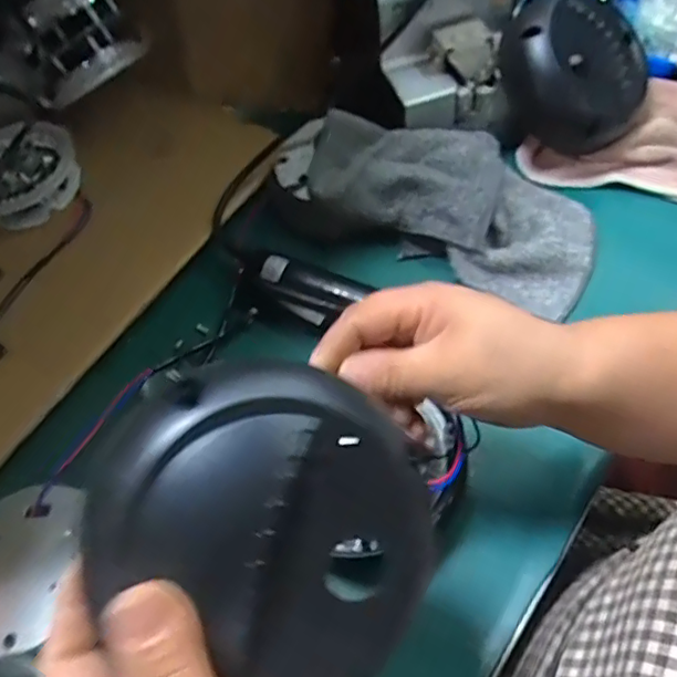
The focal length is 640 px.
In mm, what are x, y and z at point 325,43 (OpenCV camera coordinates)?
(-12, -279, 609)

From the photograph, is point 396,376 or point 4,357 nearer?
point 396,376

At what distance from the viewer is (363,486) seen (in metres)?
0.237

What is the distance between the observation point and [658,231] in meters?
0.562

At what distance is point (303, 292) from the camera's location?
49.4 cm

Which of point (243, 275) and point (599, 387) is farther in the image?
point (243, 275)

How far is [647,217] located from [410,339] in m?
0.342

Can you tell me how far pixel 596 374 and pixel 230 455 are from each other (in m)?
0.187

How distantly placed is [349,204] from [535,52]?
183 millimetres

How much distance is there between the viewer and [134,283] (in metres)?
0.543

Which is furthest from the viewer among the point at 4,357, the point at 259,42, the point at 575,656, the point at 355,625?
the point at 259,42

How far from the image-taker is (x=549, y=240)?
1.635ft

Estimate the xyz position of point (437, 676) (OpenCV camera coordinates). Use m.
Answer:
(0.058, 0.197, 0.375)

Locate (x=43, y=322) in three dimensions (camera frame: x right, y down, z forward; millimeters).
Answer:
(-244, -13, 531)

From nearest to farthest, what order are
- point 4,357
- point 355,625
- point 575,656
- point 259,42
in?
point 355,625 → point 575,656 → point 4,357 → point 259,42

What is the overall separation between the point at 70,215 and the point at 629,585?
1.752 ft

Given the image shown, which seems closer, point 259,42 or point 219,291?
point 219,291

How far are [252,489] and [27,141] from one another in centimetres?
52.9

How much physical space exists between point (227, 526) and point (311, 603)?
0.043 metres

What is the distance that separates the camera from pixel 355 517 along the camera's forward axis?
0.235m

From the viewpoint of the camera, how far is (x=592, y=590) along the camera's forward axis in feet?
1.217

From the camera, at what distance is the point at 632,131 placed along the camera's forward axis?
0.550 m

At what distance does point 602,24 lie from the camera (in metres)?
0.499
